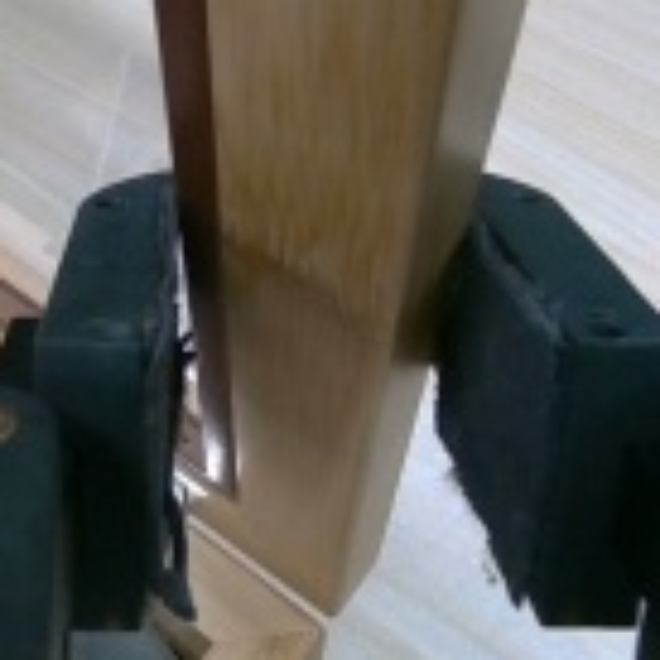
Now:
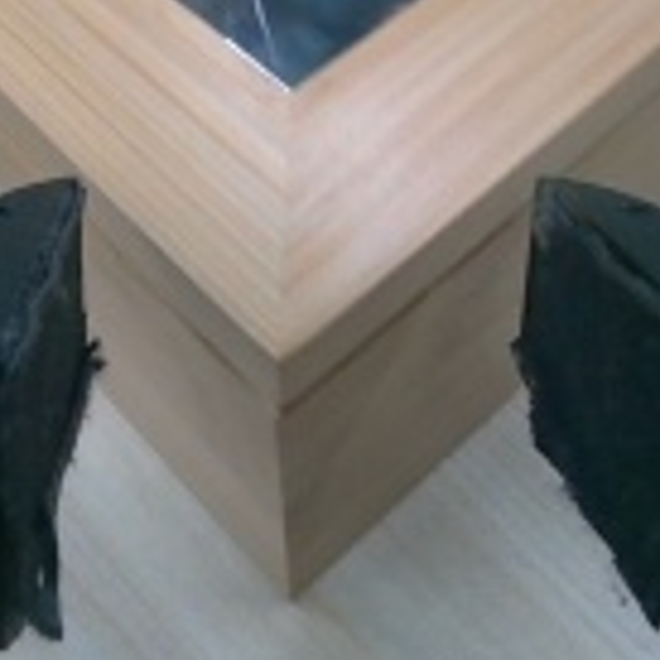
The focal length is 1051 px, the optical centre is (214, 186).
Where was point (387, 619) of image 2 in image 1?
out of view
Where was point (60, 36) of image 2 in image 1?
out of view
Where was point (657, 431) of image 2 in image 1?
on the gripper
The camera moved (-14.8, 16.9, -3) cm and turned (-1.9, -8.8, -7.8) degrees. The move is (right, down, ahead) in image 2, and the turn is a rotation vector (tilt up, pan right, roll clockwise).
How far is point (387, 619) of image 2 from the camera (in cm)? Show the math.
Same point in image 1: out of view, so can't triangulate
Depth by eye ≈ 16.5 cm
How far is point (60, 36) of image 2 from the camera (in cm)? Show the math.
Same point in image 1: out of view, so can't triangulate
Depth by eye ≈ 12.4 cm
